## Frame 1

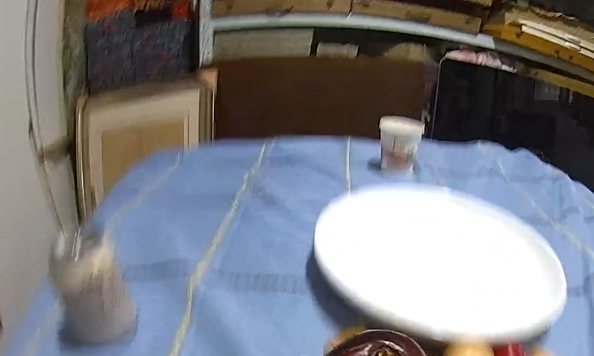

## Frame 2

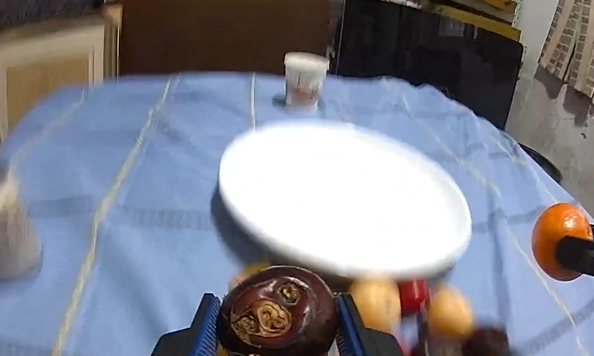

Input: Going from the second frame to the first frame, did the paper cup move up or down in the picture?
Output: down
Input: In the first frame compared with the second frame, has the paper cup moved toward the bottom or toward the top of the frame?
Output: toward the bottom
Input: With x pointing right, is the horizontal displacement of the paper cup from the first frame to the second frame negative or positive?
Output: negative
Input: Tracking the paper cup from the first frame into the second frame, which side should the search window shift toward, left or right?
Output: left
